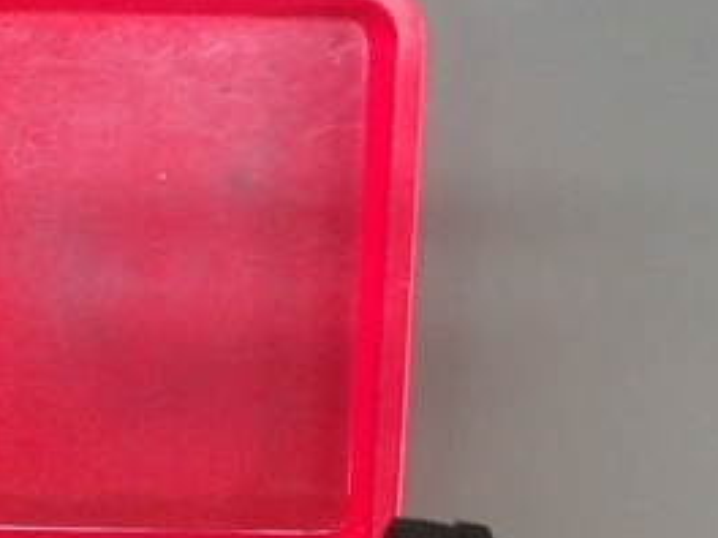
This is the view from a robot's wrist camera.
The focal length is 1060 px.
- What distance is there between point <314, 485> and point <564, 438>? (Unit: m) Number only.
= 0.141
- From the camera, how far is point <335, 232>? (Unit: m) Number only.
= 0.561
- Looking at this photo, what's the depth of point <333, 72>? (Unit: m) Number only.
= 0.541
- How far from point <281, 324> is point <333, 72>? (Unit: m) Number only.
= 0.137
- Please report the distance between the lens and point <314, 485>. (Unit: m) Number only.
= 0.592
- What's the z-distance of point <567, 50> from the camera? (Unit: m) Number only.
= 0.557
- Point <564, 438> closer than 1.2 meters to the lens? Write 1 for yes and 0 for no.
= 1
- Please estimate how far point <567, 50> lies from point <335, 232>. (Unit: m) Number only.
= 0.152
